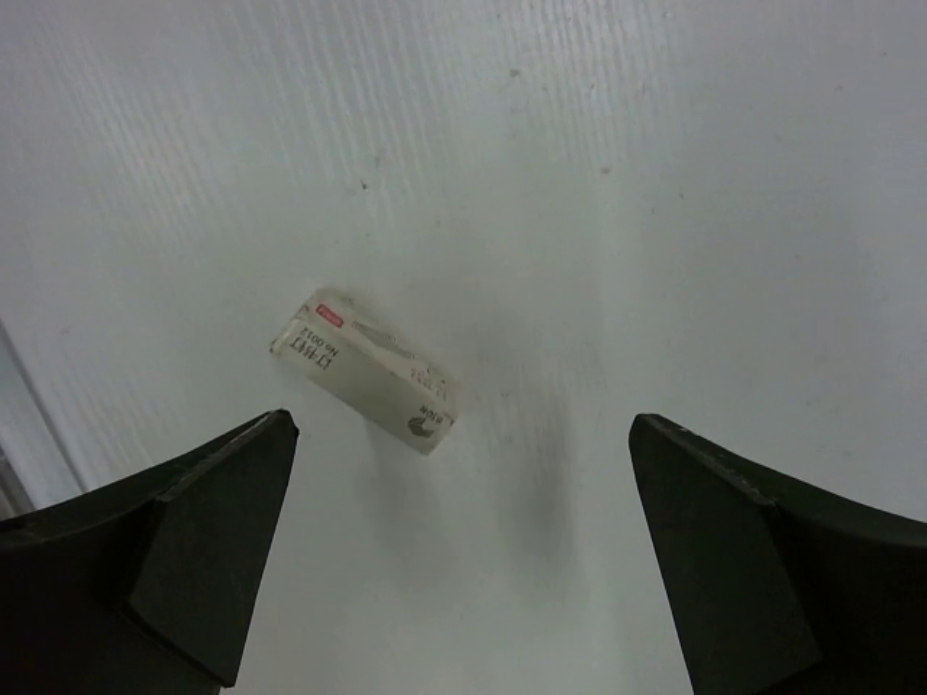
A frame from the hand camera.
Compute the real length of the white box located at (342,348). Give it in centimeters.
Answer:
close to 5.2 cm
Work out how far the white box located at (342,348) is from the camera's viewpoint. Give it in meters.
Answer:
Roughly 0.155 m from the viewpoint.
